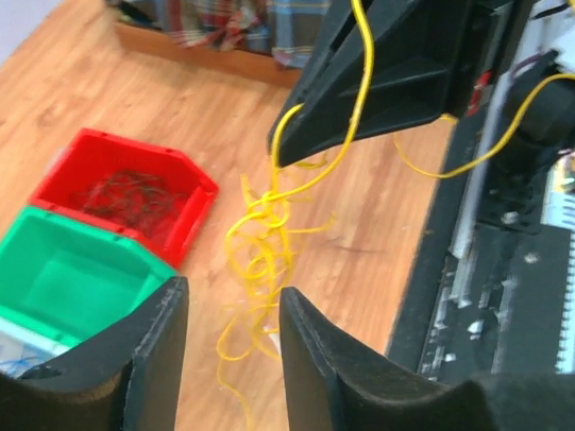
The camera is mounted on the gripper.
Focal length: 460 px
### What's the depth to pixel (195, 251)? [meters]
approx. 0.538 m

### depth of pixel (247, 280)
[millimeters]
approx. 509 mm

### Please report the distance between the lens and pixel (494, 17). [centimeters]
approx. 18.2 cm

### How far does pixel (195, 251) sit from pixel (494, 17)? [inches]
approx. 16.5 in

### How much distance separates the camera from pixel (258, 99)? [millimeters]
approx. 668 mm

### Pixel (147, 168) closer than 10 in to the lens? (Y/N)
N

